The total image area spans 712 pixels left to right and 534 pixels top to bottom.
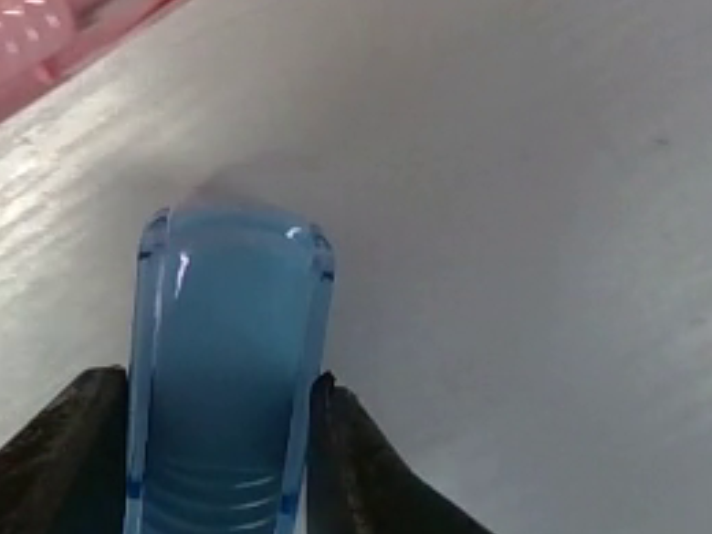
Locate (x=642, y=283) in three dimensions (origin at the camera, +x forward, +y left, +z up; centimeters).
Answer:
(16.9, -4.3, -0.3)

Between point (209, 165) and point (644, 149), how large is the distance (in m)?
0.07

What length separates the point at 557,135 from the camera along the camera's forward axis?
164mm

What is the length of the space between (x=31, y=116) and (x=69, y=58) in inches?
0.51

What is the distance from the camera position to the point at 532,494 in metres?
0.17

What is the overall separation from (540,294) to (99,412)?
0.07 metres

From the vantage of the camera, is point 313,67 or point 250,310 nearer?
point 250,310

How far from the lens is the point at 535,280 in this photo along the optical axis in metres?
0.17

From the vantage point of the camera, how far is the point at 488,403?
0.17 metres

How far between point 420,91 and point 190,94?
34mm

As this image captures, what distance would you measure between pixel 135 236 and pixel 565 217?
0.07 meters

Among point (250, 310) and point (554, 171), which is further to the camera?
point (554, 171)

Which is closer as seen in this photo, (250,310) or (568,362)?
(250,310)

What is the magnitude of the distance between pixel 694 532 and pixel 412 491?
9.1cm

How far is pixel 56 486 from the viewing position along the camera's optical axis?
0.10 meters

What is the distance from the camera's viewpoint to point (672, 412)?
0.566 ft

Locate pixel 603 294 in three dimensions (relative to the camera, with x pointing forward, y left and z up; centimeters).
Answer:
(16.9, -3.8, -0.4)

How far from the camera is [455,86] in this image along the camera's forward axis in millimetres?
161

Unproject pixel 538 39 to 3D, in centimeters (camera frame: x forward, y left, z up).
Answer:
(16.2, -2.6, 3.3)

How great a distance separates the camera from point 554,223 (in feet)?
0.55

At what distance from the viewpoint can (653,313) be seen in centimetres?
17.0
